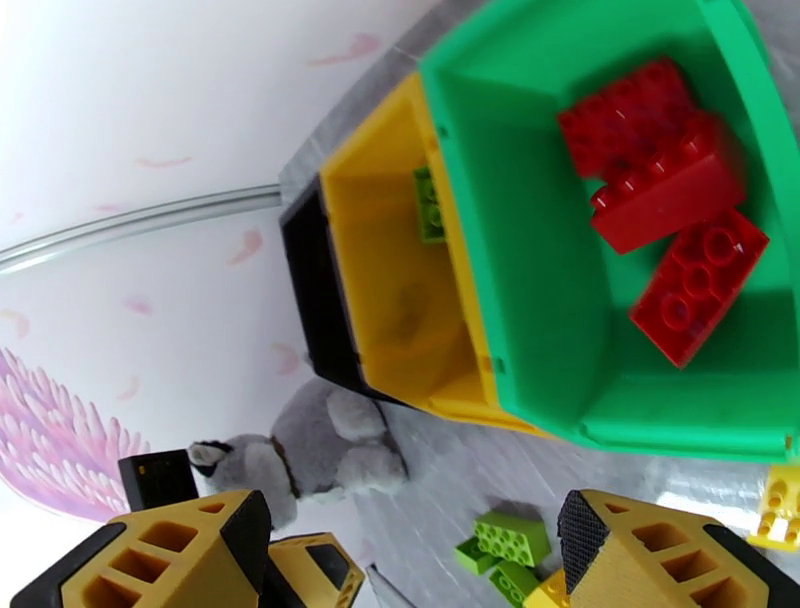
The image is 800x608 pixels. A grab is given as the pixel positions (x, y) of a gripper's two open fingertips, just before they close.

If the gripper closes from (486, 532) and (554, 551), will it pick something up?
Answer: Yes

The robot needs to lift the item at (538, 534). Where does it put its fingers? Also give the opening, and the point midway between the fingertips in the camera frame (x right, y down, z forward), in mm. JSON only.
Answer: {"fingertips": [[530, 508], [546, 568]], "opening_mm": 59, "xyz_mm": [93, 171, 263]}

